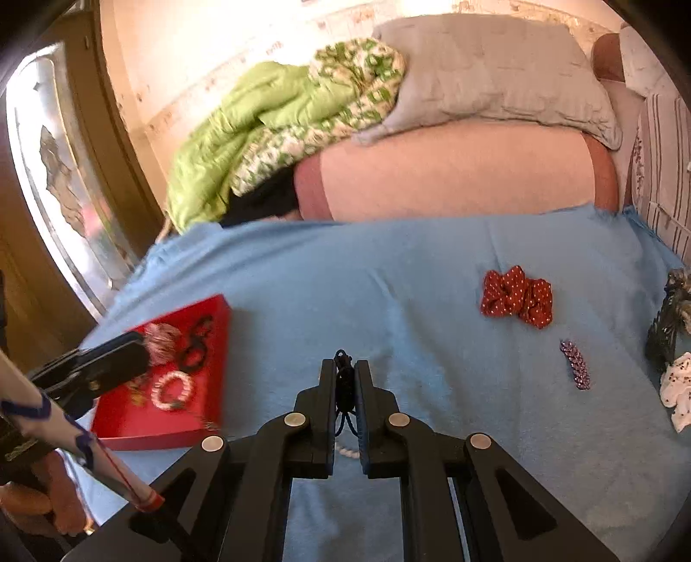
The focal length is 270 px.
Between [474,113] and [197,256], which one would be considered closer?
[474,113]

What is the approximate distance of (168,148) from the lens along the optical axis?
2.947ft

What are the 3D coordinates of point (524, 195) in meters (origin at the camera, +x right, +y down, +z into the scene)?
(0.379, -0.212, 0.419)

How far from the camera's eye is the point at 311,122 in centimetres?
50.6

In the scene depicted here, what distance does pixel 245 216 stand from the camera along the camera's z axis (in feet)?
2.25

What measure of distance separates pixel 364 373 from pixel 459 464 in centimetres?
5.6

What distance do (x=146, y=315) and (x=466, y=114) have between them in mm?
787

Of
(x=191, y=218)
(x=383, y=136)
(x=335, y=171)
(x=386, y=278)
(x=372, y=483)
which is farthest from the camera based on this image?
(x=191, y=218)

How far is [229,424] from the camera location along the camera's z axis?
0.818ft

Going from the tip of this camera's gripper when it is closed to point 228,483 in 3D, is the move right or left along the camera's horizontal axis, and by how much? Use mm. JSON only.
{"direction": "left", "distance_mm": 34}

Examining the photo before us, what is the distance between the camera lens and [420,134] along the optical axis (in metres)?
0.46

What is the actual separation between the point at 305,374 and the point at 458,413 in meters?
0.16

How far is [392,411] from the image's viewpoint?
0.282ft

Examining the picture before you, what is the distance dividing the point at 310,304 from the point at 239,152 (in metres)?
0.55

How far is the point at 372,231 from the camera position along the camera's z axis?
19.84 inches

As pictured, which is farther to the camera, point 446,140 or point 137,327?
point 446,140

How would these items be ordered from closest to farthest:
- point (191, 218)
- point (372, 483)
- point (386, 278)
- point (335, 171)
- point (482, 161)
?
1. point (372, 483)
2. point (386, 278)
3. point (482, 161)
4. point (335, 171)
5. point (191, 218)

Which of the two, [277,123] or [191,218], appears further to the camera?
[191,218]

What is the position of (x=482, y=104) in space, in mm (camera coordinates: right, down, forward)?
(284, -388, 367)

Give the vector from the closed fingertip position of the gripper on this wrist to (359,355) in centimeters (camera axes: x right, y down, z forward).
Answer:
(2.0, 2.6, 15.4)

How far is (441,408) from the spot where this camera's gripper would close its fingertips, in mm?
136

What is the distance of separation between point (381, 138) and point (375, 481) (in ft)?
1.91

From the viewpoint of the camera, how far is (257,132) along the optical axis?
61.0 centimetres

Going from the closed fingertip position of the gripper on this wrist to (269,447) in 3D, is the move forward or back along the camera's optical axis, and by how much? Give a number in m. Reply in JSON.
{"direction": "back", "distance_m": 0.064}

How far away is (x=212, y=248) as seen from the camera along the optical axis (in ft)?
1.89

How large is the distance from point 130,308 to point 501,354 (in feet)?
2.41

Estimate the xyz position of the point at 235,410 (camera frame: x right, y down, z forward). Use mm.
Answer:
(-119, 126, 263)
